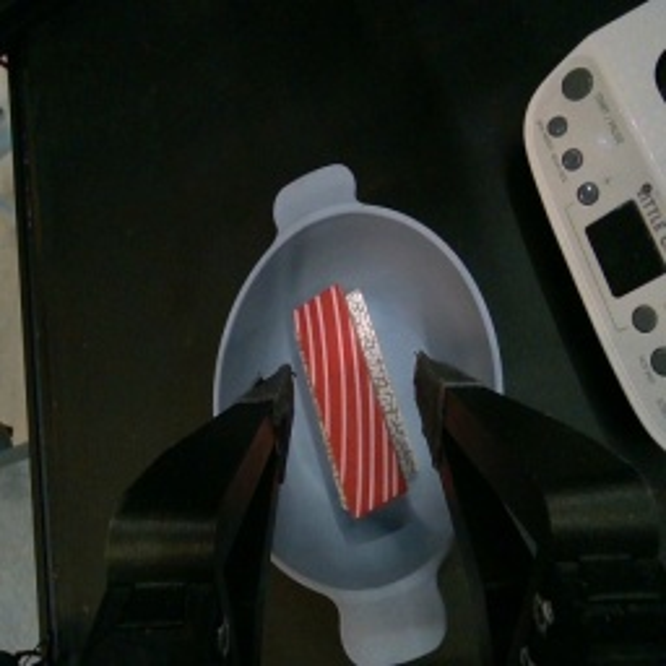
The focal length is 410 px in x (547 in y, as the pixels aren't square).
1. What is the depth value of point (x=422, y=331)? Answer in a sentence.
It's 20.0 centimeters away.
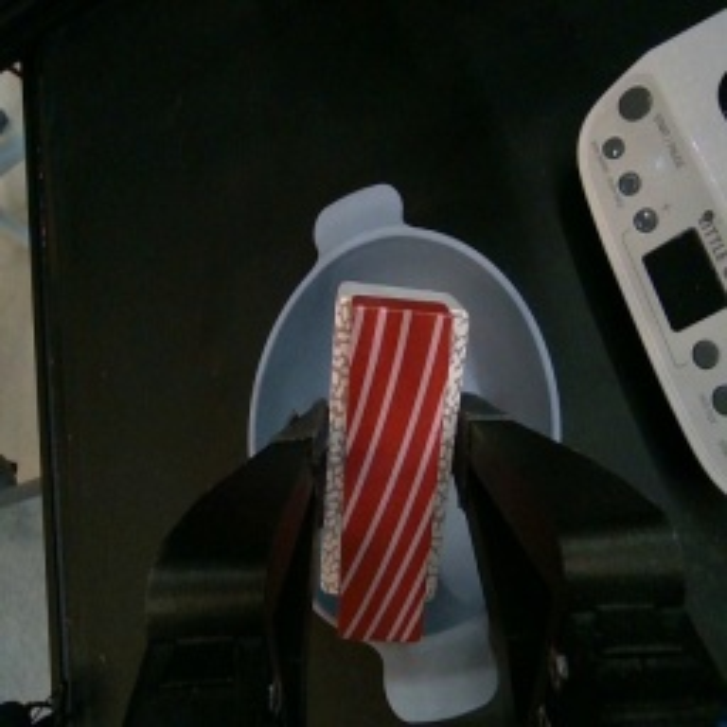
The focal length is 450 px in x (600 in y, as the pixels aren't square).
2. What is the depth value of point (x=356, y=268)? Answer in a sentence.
It's 19.9 centimeters away.
